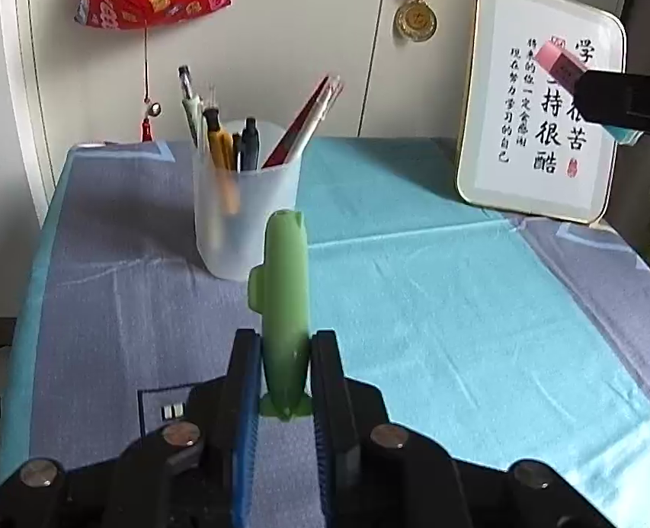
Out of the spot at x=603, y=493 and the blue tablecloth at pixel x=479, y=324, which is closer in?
spot at x=603, y=493
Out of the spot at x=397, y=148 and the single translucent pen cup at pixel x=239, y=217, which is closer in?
single translucent pen cup at pixel x=239, y=217
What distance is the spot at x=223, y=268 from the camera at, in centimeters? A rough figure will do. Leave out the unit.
33
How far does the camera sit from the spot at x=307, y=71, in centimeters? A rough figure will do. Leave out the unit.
67
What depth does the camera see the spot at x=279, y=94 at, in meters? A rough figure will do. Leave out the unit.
0.68
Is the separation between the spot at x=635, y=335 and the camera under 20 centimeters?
No.
